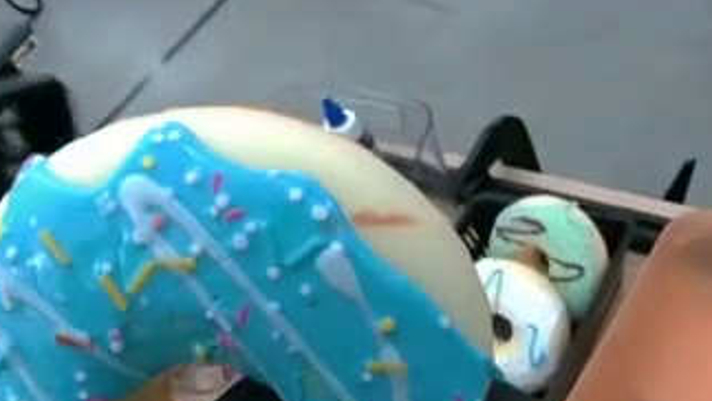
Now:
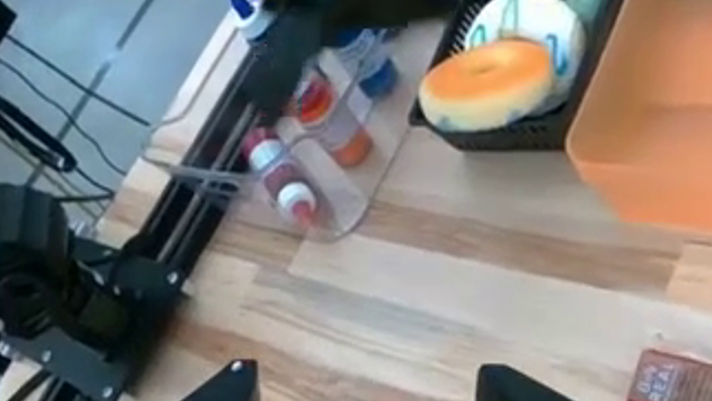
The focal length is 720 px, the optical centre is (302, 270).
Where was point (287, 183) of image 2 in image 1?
hidden
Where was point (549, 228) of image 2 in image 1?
out of view
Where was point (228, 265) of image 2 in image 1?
out of view
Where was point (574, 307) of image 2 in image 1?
out of view
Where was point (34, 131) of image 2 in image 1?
hidden
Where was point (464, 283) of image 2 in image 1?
out of view
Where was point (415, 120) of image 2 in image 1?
hidden
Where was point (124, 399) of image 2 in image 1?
out of view
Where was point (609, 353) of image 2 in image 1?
out of view
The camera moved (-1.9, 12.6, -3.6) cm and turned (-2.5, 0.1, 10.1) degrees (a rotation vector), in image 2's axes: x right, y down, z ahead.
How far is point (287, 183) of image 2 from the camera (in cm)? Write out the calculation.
Match in image 1: hidden, so can't triangulate
Estimated depth ~ 56.7 cm
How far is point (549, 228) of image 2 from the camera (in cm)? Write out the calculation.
Match in image 1: out of view, so can't triangulate
Estimated depth ~ 45.0 cm
